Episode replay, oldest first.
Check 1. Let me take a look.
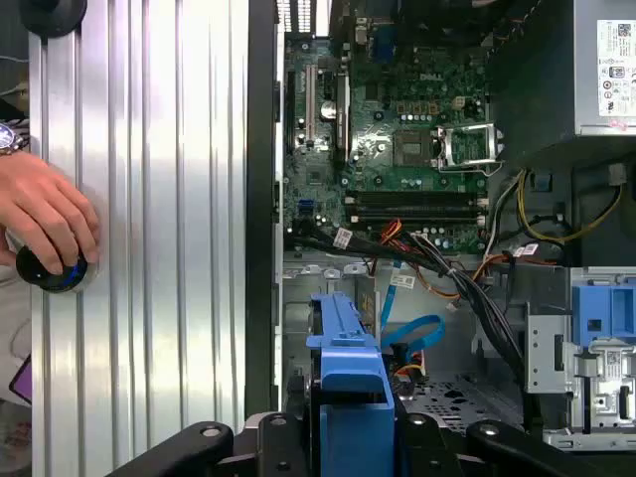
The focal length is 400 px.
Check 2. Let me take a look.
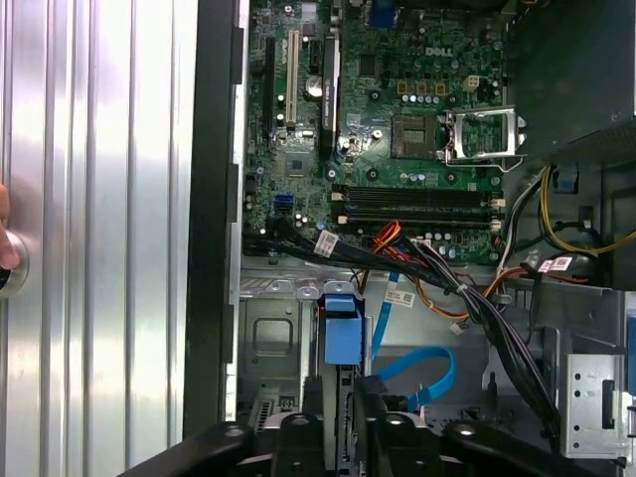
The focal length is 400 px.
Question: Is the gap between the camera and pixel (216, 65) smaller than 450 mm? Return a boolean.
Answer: true

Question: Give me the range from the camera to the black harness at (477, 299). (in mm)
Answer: 307

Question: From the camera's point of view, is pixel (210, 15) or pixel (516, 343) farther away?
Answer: pixel (516, 343)

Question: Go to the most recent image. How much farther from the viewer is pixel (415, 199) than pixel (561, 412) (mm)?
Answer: 131

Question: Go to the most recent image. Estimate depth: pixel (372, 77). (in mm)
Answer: 373

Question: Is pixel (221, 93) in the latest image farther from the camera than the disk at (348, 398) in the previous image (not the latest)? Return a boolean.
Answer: true

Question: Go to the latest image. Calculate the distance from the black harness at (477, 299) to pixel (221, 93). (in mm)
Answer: 237

